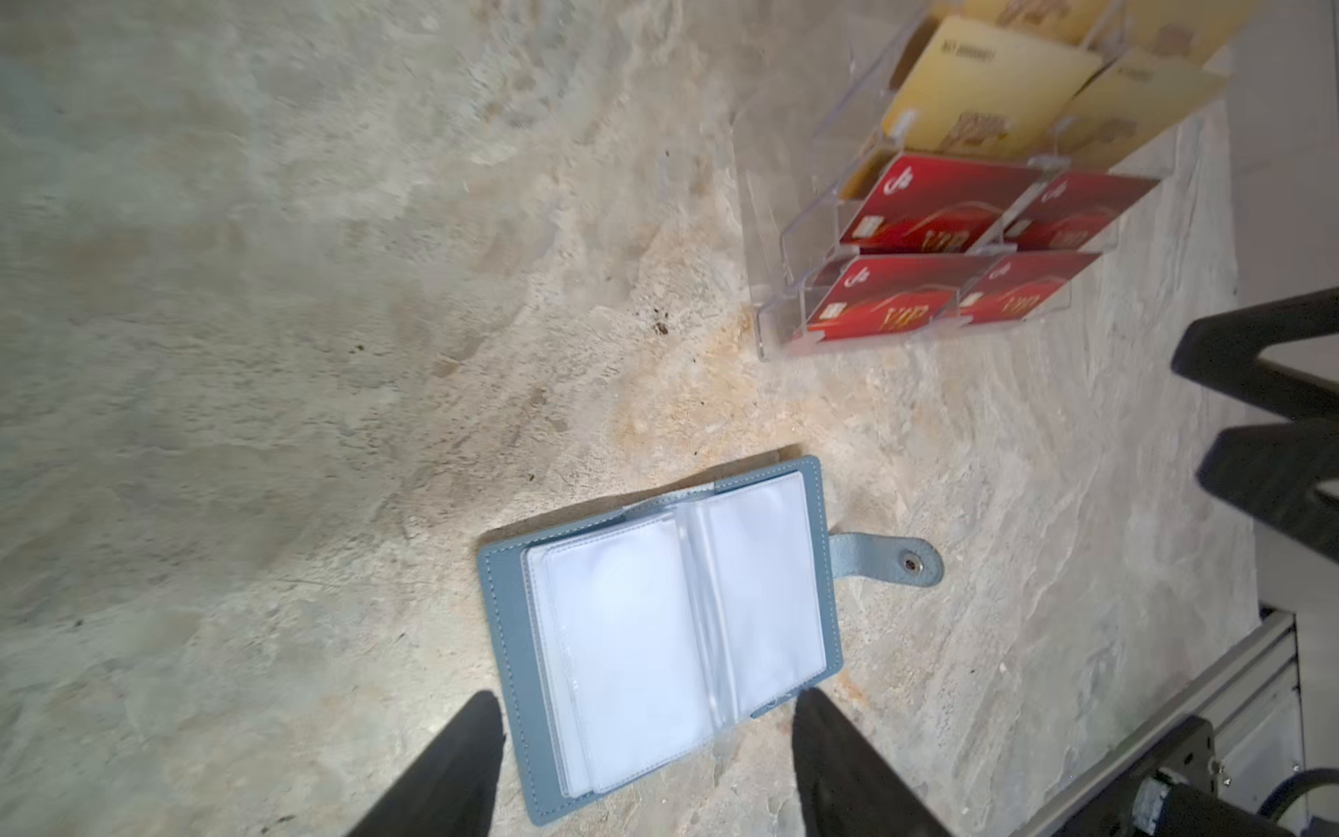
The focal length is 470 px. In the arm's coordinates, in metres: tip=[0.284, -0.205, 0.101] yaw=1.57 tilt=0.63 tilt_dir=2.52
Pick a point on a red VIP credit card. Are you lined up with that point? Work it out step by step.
Red VIP credit card: pixel (1085, 199)
Spot straight below the gripper: (549, 600)
Offset right in the picture ≈ 0.237 m
Offset up in the picture ≈ 0.160 m
Picture right, in the arm's axes = (cos(yaw), sin(yaw)) = (cos(1.57), sin(1.57)) = (0.001, 1.000)
Picture up, in the arm's axes = (-sin(yaw), cos(yaw)) = (-1.000, 0.001)
Move = offset right · picture right + offset up · picture up = 0.237 · (0.001, 1.000) + 0.160 · (-1.000, 0.001) = (-0.160, 0.237) m
New position = tip + move = (0.284, -0.205) + (-0.160, 0.237) = (0.124, 0.032) m
Length of the move = √((-0.160)² + 0.237²) = 0.286 m
Lined up (within 0.02 m)? 0.286 ≥ 0.02, so no
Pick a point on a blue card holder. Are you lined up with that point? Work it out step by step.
Blue card holder: pixel (890, 559)
Spot straight below the gripper: (549, 600)
Offset right in the picture ≈ 0.157 m
Offset up in the picture ≈ 0.003 m
Picture right, in the arm's axes = (cos(yaw), sin(yaw)) = (cos(1.57), sin(1.57)) = (0.001, 1.000)
Picture up, in the arm's axes = (-sin(yaw), cos(yaw)) = (-1.000, 0.001)
Move = offset right · picture right + offset up · picture up = 0.157 · (0.001, 1.000) + 0.003 · (-1.000, 0.001) = (-0.003, 0.157) m
New position = tip + move = (0.284, -0.205) + (-0.003, 0.157) = (0.281, -0.048) m
Length of the move = √((-0.003)² + 0.157²) = 0.157 m
Lined up (within 0.02 m)? 0.157 ≥ 0.02, so no
